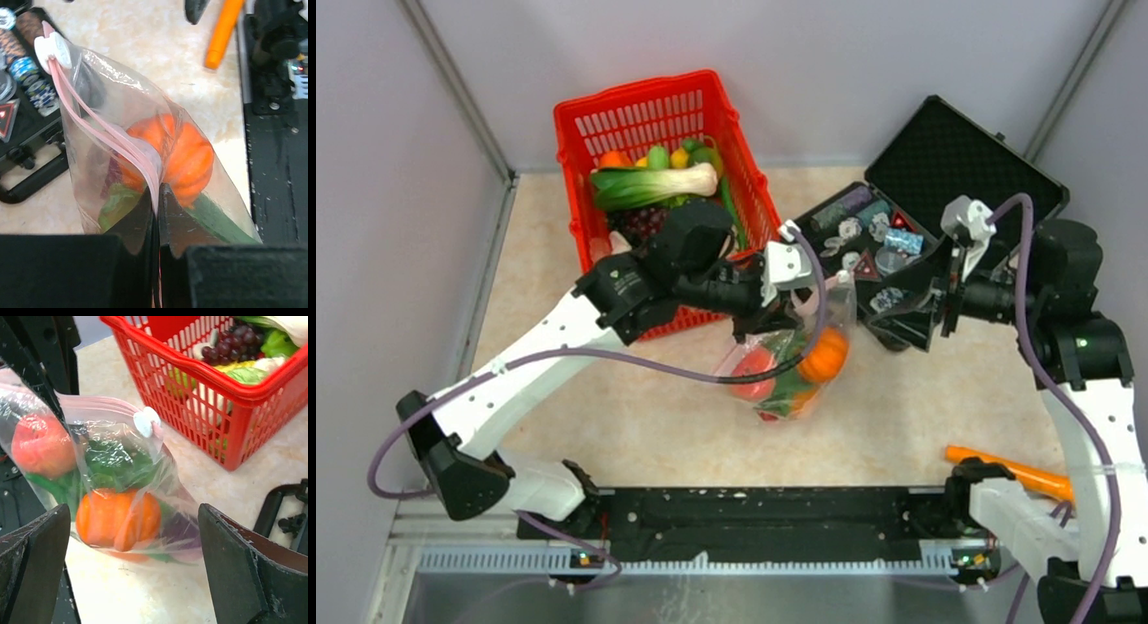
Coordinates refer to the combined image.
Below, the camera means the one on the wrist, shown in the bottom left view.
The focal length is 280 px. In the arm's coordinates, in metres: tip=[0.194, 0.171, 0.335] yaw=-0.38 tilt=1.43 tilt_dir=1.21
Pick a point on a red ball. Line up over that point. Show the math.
Red ball: at (41, 444)
Spot straight below the gripper: (169, 597)
Error right in the picture: about -0.093 m
Error up in the picture: about 0.090 m
Picture right, in the arm's axes = (cos(yaw), sin(yaw)) = (cos(-0.38), sin(-0.38)) = (0.929, -0.371)
Picture up, in the arm's axes = (-sin(yaw), cos(yaw)) = (0.371, 0.929)
Move = error right * picture right + error up * picture up = -0.093 * (0.929, -0.371) + 0.090 * (0.371, 0.929) = (-0.053, 0.118) m
Target = tip + move = (0.194, 0.171) + (-0.053, 0.118) = (0.141, 0.289) m
Distance to move = sqrt((-0.053)^2 + 0.118^2) = 0.129 m
Already lined up (within 0.02 m)? 0.129 >= 0.02, so no
